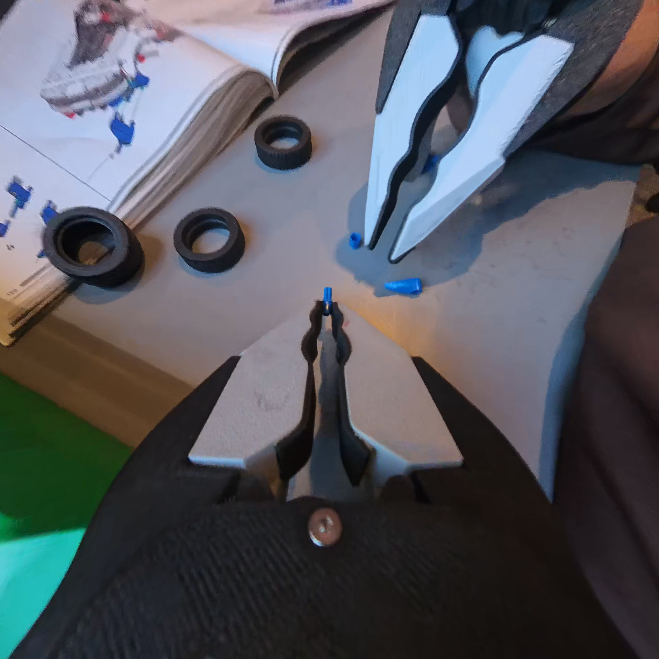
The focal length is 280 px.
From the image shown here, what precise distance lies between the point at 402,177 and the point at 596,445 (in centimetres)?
16.5

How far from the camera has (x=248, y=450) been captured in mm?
66

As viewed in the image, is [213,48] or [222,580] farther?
[213,48]

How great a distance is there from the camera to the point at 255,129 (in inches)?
9.12

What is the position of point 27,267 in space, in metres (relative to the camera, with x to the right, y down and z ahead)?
(-0.187, -0.039, 0.174)

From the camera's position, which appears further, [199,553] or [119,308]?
[119,308]

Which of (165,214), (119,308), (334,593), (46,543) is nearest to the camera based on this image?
(334,593)

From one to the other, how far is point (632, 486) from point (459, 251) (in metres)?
0.14

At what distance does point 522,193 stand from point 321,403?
209 mm

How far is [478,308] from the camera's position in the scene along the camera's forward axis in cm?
17.5

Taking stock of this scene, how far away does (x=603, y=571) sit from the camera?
124 millimetres

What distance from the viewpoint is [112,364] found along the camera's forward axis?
16.3cm

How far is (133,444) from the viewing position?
148 mm

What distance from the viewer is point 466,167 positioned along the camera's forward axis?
12.8cm

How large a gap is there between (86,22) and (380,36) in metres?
0.25

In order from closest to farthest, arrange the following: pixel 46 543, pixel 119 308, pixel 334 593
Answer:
pixel 334 593 < pixel 46 543 < pixel 119 308

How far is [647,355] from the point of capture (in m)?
0.13

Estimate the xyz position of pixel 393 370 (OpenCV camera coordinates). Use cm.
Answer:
(2.1, 1.3, 9.0)

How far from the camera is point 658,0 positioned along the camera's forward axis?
14.2cm

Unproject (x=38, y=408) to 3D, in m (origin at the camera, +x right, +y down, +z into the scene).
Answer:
(-0.134, 0.036, 0.130)

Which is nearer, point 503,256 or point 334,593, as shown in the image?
point 334,593

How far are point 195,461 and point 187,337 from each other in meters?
0.12

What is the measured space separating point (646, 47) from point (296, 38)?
9.32 inches
